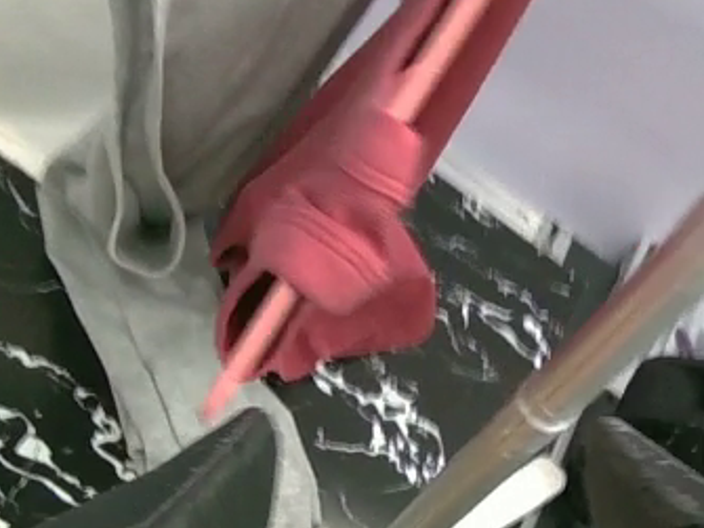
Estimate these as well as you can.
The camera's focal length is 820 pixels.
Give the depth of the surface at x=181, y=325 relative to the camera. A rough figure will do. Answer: Looks like 55 centimetres.
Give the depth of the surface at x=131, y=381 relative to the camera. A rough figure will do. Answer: Looks like 53 centimetres.
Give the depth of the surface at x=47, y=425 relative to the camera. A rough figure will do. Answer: Looks like 51 centimetres.
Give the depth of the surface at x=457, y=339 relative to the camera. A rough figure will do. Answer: Looks like 66 centimetres.
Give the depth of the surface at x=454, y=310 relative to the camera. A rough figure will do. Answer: Looks like 68 centimetres.
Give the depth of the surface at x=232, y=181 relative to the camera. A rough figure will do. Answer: Looks like 53 centimetres.
